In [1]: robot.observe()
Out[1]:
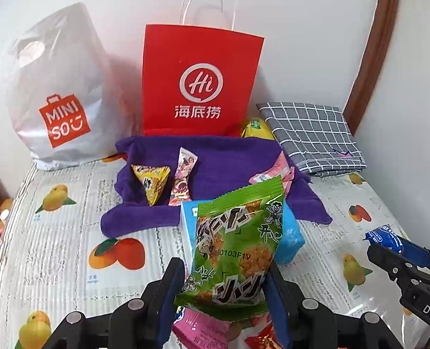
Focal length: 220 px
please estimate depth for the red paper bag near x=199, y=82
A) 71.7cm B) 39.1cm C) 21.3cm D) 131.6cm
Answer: B
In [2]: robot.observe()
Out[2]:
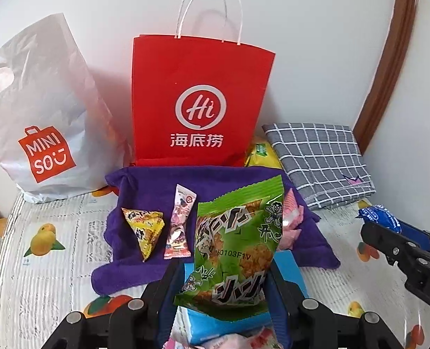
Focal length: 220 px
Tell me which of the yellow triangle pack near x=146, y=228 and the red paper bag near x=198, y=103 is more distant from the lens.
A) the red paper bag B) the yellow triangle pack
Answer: A
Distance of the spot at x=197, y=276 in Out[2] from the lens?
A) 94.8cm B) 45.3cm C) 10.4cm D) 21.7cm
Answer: C
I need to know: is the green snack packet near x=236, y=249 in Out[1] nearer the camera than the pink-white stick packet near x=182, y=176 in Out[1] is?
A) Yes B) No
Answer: A
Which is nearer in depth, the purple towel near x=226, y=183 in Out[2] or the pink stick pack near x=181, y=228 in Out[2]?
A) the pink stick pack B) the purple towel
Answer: A
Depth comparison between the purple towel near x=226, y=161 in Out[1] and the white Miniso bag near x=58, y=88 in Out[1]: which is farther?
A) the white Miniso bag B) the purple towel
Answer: B
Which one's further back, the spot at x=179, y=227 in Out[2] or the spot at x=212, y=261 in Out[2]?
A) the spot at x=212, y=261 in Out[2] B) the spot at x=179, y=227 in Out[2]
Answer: B
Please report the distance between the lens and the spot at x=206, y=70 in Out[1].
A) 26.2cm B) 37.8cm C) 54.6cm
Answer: B
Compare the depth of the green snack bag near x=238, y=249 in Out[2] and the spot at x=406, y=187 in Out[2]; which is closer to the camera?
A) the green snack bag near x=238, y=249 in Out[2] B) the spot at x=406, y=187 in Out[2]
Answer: A
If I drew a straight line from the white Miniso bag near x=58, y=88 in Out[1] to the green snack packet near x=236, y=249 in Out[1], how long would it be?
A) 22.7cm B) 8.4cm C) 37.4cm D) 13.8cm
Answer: C
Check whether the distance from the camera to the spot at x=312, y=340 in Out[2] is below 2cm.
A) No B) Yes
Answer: A
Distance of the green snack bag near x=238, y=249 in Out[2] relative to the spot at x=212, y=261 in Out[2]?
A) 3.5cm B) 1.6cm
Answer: B
